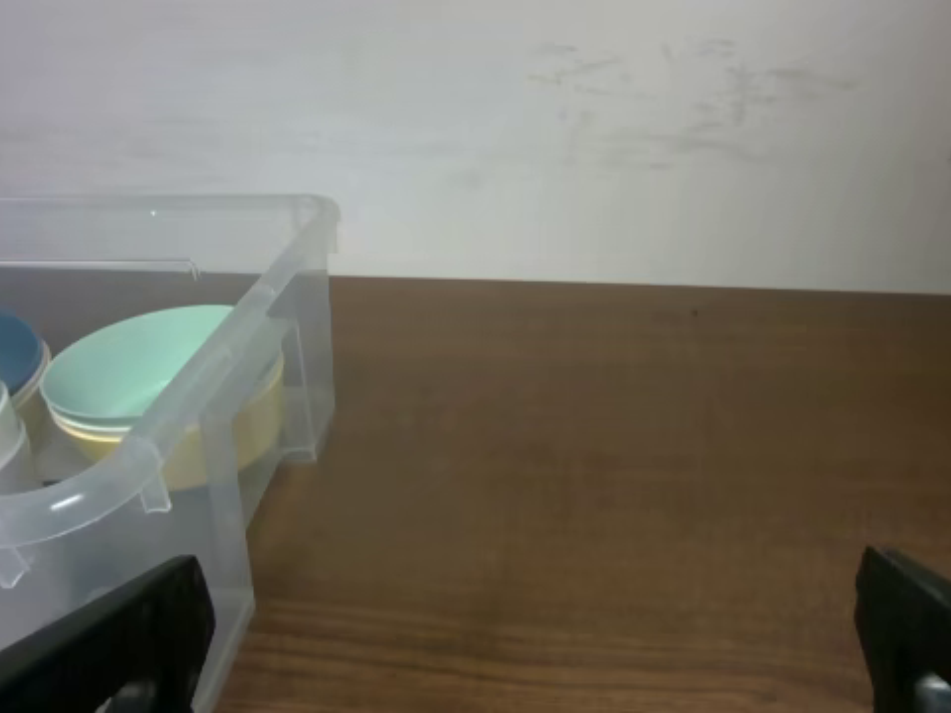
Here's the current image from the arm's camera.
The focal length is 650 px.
| the mint green bowl at (x=107, y=377) offset left or right of the fingertips | 0.244 m left |
| the mint green bowl at (x=107, y=377) approach depth from the fingertips | 0.264 m |
| the container at (x=0, y=557) offset left or right of the fingertips | 0.144 m left |
| left or right from the gripper to the blue bowl at (x=14, y=343) | left |
| the container at (x=0, y=557) offset from fingertips along pointing direction | 0.064 m |
